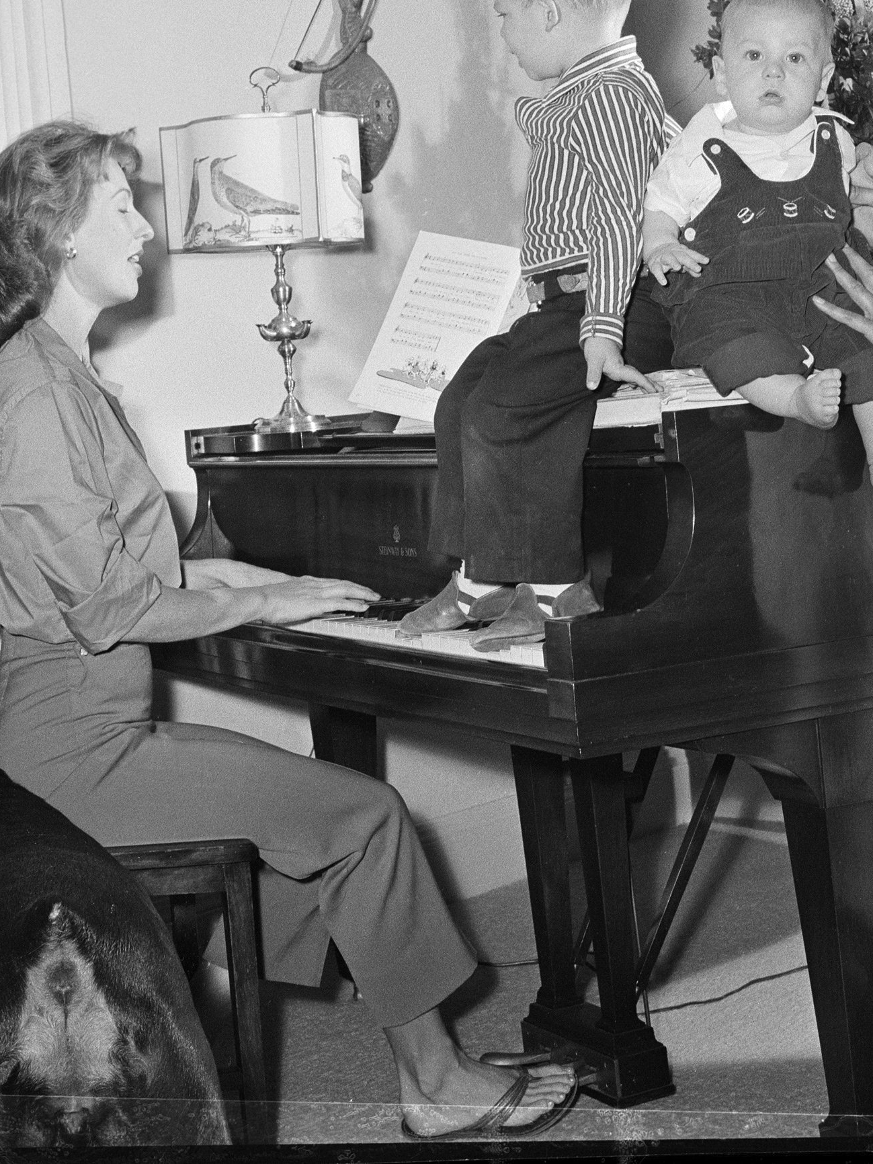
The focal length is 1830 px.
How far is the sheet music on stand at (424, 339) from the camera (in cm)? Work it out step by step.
Edges: (483, 241), (407, 418)
Real size ≈ 31.9 cm
Size in pixels = sqrt((483 - 407)^2 + (418 - 241)^2) = 193 px
Distance from the camera = focal length * real size / size in pixels = 1830 * 31.9 / 193 = 302.5 cm
